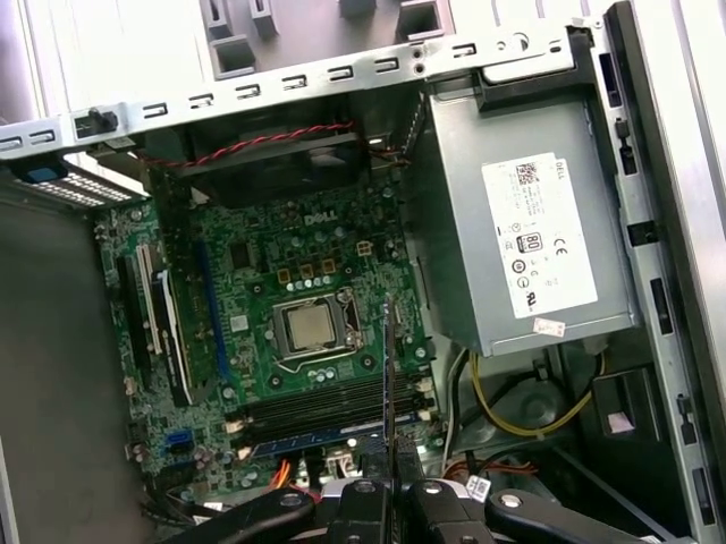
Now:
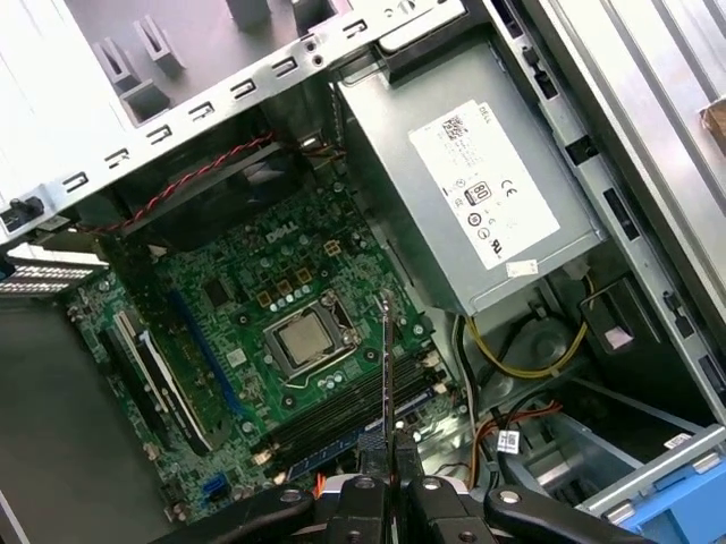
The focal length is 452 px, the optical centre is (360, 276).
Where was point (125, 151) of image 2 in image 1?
[210, 96]
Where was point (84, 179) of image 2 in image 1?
[164, 111]
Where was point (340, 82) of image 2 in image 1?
[433, 96]
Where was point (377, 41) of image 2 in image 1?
[481, 68]
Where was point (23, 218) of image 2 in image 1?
[95, 128]
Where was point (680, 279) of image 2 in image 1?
[699, 386]
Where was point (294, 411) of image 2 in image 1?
[277, 392]
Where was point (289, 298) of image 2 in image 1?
[308, 283]
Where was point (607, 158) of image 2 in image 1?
[665, 248]
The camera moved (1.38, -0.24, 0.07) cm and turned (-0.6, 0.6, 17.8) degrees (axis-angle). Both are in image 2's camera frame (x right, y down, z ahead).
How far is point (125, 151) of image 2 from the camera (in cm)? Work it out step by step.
In image 1: (210, 96)
Lens distortion: small
Without the rotation = (210, 96) rotated by (0.6, -0.6, -17.8) degrees = (155, 146)
Parallax in x = 155 − 125 = 30 px
Pixels from centre = 155 − 360 = -205 px
Depth = (focal length × move right − pixels from centre × move ahead) / parallax = (452 × 1.38 − (-205) × 0.07) / 30 = (623.76 − (-14.35)) / 30 = 638.11 / 30 = 21.3 cm
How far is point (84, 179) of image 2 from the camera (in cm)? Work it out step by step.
In image 1: (164, 111)
Lens distortion: small
Without the rotation = (164, 111) rotated by (0.6, -0.6, -17.8) degrees = (116, 174)
Parallax in x = 116 − 84 = 32 px
Pixels from centre = 116 − 360 = -244 px
Depth = (focal length × move right − pixels from centre × move ahead) / parallax = (452 × 1.38 − (-244) × 0.07) / 32 = (623.76 − (-17.08)) / 32 = 640.84 / 32 = 20.0 cm
